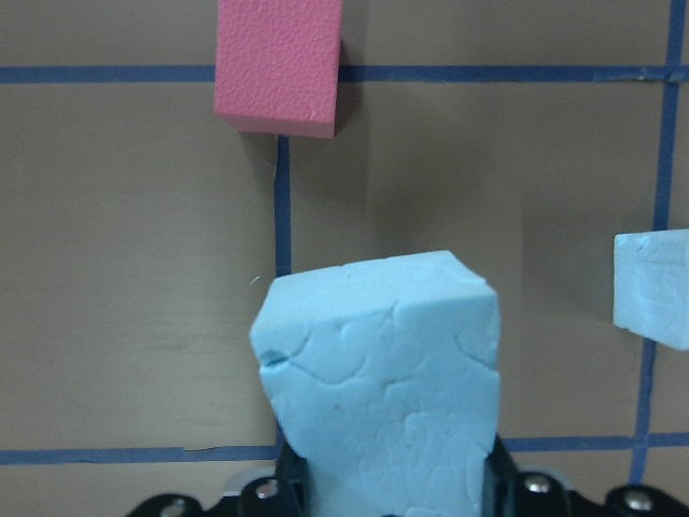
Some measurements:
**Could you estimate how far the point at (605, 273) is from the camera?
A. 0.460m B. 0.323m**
B

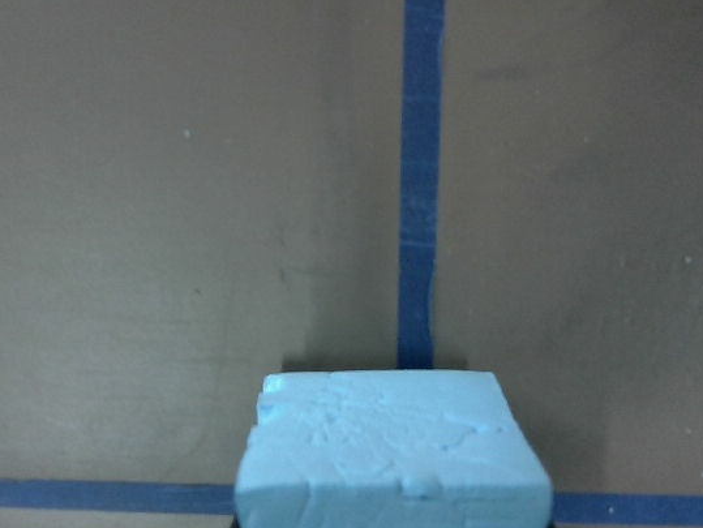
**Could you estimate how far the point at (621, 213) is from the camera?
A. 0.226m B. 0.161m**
B

